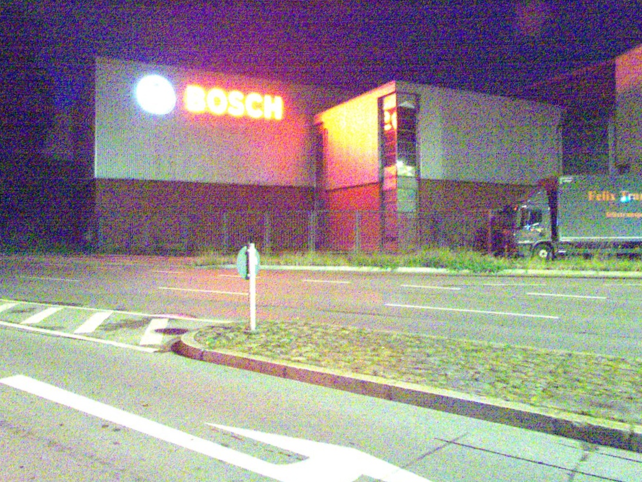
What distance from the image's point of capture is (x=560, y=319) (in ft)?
29.2

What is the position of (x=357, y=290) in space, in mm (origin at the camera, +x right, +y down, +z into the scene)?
(837, 1114, 12936)

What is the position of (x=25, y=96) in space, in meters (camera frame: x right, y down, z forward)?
(-19.96, -9.44, 35.85)

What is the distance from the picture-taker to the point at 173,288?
13573 millimetres

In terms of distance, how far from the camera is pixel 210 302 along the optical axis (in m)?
10.9

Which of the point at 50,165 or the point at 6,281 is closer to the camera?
the point at 6,281

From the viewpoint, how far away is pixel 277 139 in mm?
38546

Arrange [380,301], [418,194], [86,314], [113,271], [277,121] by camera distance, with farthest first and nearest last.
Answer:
[277,121]
[418,194]
[113,271]
[380,301]
[86,314]

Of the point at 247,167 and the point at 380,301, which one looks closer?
the point at 380,301

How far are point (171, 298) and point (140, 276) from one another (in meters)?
6.06

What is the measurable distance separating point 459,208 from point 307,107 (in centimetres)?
1341

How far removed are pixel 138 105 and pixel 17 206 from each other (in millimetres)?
10848

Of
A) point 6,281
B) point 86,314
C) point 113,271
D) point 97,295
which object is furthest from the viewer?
point 113,271

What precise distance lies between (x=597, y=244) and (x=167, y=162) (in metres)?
24.7

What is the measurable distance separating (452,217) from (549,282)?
18108mm

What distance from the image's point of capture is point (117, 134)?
33187mm

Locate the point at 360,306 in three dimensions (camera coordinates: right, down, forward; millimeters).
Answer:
(729, 1172, 10413)

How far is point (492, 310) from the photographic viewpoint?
32.5 ft

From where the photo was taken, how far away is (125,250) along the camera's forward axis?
33501mm

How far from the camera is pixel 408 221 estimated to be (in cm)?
3205

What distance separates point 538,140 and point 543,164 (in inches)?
62.5

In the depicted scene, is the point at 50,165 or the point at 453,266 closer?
the point at 453,266

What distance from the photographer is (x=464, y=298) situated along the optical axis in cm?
1153
